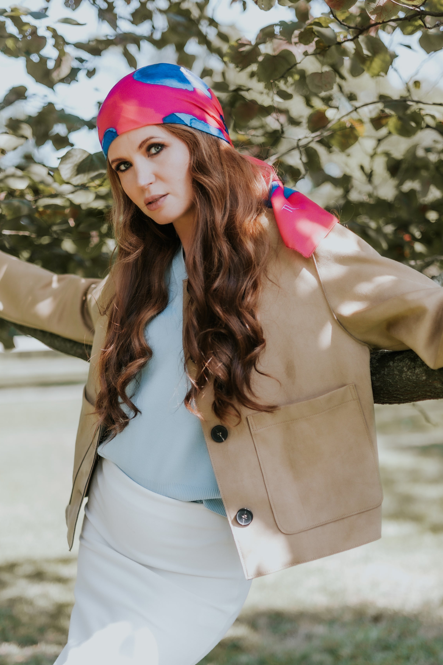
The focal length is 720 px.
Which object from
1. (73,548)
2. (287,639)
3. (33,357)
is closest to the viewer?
(287,639)

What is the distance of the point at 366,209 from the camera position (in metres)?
2.79

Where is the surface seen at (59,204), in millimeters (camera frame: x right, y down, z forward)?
(-559, -439, 2494)

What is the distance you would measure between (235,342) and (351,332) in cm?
27

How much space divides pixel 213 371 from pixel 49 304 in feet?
2.64

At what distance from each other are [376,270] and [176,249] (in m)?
0.56

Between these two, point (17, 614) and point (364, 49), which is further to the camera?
point (17, 614)

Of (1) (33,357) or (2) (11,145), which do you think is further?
(1) (33,357)

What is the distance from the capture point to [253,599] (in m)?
4.89

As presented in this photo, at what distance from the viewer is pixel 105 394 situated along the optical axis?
1.74 meters

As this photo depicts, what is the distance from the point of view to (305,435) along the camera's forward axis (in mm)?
1634

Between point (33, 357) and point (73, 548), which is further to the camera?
point (33, 357)

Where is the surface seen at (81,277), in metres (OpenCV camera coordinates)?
(-0.49, -0.19, 2.52)

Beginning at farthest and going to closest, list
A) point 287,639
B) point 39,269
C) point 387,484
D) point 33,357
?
1. point 33,357
2. point 387,484
3. point 287,639
4. point 39,269

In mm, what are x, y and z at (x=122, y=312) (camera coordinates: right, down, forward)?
(-252, -50, 1832)

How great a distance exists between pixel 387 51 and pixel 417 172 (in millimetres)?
640

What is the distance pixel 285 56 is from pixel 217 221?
85 centimetres

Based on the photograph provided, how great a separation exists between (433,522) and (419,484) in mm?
1582

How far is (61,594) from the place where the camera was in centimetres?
486

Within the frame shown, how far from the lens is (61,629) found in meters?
4.22

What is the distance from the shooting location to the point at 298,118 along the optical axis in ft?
9.14

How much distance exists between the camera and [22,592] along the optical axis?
4.86 m

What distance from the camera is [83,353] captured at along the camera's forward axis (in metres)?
2.29
